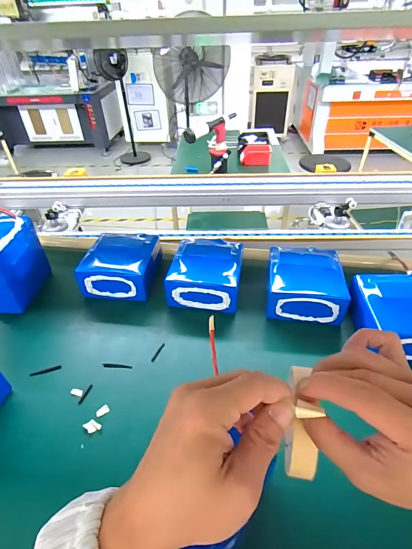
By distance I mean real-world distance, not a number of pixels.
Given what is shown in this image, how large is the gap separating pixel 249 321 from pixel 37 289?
1.512ft

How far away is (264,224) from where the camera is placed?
2.27 m

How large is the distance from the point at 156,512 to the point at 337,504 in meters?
0.30

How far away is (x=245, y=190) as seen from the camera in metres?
1.50

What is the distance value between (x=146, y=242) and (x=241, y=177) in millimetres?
897

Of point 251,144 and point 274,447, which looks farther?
point 251,144

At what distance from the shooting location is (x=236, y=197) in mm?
1495

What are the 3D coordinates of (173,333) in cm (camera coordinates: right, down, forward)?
(-6.2, 11.3, 61.2)

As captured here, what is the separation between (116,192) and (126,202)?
87 millimetres

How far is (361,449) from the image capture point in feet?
0.69

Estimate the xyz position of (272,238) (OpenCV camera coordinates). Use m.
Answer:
(0.143, -0.078, 0.681)

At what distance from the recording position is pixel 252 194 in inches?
59.78

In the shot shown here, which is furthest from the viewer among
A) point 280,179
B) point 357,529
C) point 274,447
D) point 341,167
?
point 341,167

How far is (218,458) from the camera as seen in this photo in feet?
0.58

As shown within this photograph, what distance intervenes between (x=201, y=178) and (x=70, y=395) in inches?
48.54

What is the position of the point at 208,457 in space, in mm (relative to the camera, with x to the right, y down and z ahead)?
(2, 101, 175)

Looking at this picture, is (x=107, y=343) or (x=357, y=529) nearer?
(x=357, y=529)

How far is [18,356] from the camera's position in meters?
0.59

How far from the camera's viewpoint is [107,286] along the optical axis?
0.66m

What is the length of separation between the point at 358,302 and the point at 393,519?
32.3 centimetres

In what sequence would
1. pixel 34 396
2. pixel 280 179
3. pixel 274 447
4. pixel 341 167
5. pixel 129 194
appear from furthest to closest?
pixel 341 167
pixel 129 194
pixel 280 179
pixel 34 396
pixel 274 447

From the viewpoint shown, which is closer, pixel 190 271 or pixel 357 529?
pixel 357 529

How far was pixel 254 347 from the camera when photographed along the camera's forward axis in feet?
1.94
